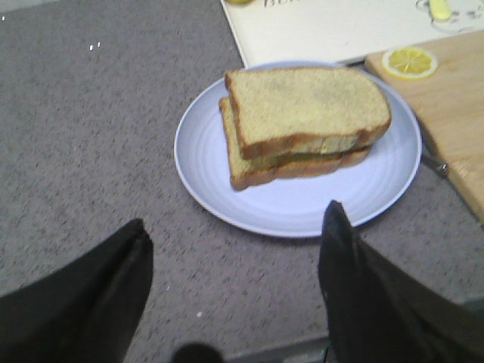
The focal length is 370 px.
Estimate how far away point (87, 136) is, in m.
0.424
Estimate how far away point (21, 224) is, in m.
0.357
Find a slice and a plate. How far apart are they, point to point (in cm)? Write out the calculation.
Slice: at (320, 110), depth: about 32.7 cm
Plate: at (283, 207), depth: about 33.1 cm
Difference in the image plane: about 9.2 cm
Depth difference = 33.1 - 32.7 = 0.4 cm
Straight-line distance = sqrt(difference in the image plane^2 + depth difference^2) = sqrt(9.2^2 + 0.4^2) = 9.2 cm
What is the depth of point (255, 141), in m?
0.297
